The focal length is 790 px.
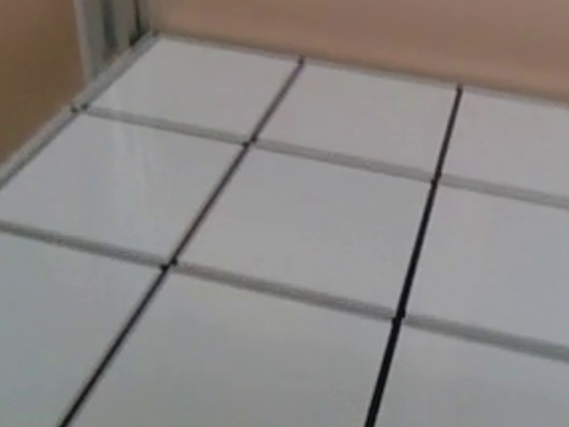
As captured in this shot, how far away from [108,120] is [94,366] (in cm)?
17.3

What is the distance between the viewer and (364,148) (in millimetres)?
419

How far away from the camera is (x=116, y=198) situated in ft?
1.258

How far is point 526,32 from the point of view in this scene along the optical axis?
1.557 ft

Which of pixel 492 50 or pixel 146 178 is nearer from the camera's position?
pixel 146 178

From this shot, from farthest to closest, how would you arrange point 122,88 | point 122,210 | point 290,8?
1. point 290,8
2. point 122,88
3. point 122,210

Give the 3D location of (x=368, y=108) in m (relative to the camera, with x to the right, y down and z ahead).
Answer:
(0.049, -0.061, 0.451)

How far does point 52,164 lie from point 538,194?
243mm

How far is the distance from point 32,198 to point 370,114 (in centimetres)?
18.4

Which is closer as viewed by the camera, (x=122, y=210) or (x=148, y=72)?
(x=122, y=210)

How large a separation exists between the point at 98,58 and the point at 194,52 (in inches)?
2.64

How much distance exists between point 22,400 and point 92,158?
0.488ft

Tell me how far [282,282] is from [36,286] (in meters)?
0.100

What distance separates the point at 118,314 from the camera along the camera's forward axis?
32.5cm

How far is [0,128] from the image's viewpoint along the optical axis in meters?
0.451

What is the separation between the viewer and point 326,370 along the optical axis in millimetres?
303

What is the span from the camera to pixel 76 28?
19.95 inches

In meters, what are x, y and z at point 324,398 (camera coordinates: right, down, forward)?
(0.015, 0.066, 0.293)

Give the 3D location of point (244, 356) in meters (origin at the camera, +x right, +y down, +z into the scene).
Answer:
(-0.014, 0.053, 0.308)

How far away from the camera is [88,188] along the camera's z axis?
1.276 feet

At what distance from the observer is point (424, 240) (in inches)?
14.20

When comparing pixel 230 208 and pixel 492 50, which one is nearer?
pixel 230 208

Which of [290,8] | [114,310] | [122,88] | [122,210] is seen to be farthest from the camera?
[290,8]
